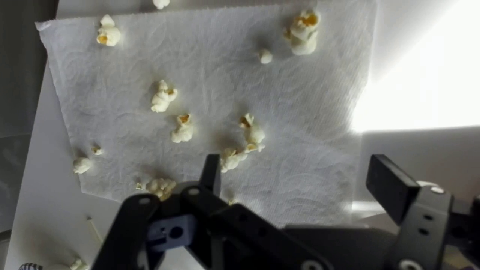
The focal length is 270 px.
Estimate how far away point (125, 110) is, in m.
0.248
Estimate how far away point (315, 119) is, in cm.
17.8
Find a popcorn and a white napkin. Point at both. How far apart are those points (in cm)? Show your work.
Popcorn: at (109, 36), depth: about 21.3 cm
White napkin: at (192, 48), depth: about 19.8 cm
Offset in the image plane: about 6.9 cm
Depth offset = 21.3 - 19.8 = 1.5 cm
Total distance = sqrt(offset in the image plane^2 + depth offset^2) = sqrt(6.9^2 + 1.5^2) = 7.1 cm
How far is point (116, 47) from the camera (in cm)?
22.7
